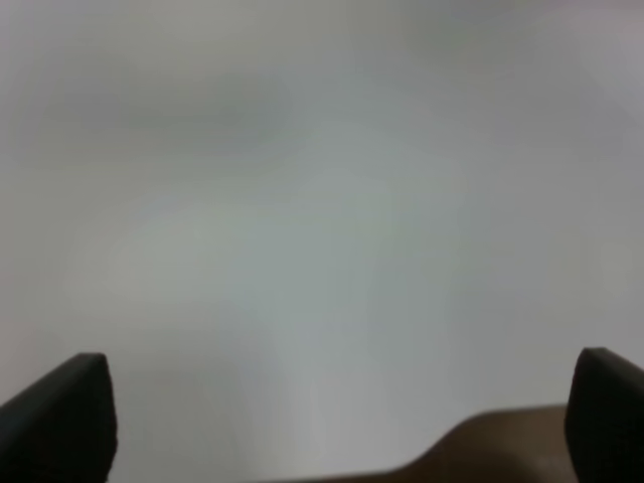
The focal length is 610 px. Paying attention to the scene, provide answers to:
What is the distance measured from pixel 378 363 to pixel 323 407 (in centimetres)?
4.0

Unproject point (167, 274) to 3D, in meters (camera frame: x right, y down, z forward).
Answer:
(-0.095, 0.017, 0.364)

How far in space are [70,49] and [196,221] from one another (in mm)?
146

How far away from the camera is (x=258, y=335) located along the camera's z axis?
1.161 ft

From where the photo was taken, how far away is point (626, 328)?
1.196 ft

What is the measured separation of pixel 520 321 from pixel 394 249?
0.09m

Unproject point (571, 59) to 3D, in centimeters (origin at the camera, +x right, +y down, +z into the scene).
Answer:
(16.6, -12.7, 42.0)

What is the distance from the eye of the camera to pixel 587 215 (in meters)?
0.39

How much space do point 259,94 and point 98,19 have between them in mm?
119

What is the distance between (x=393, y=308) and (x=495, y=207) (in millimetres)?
93

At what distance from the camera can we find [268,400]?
34.3 cm

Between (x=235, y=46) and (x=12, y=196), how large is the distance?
17.0 cm

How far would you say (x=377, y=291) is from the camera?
366 mm

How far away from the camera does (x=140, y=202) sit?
1.237 ft

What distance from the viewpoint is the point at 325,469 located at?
33.3 centimetres

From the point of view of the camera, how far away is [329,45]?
1.354ft

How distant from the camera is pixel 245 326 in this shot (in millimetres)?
356

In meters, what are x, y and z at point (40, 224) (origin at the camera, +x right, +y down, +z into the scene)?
(-0.173, -0.012, 0.371)
